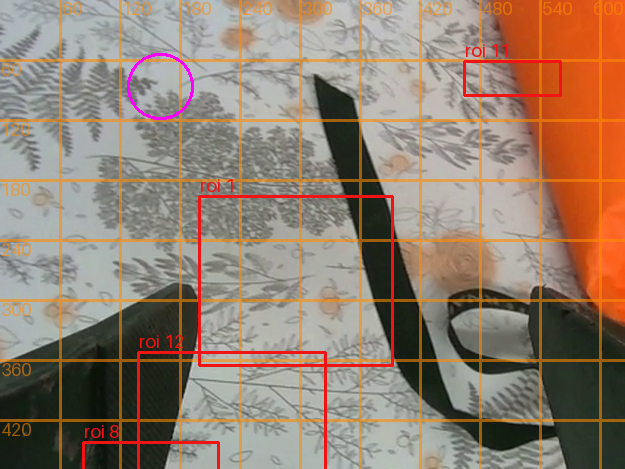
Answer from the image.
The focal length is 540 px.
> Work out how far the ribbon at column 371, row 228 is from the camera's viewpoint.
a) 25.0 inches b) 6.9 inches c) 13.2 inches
c)
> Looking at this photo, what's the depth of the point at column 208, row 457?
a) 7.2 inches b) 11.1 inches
b)
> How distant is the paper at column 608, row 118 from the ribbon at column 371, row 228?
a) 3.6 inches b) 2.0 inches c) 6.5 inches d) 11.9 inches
c)
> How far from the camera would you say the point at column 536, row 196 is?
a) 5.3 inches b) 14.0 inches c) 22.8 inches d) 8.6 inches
b)
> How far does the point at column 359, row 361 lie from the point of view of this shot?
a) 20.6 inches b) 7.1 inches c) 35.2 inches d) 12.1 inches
d)
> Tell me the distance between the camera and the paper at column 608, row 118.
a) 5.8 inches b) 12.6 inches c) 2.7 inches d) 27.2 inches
b)
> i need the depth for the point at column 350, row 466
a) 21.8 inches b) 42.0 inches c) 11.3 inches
c)
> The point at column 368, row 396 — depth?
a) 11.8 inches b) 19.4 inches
a)
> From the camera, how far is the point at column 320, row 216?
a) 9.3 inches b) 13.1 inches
b)
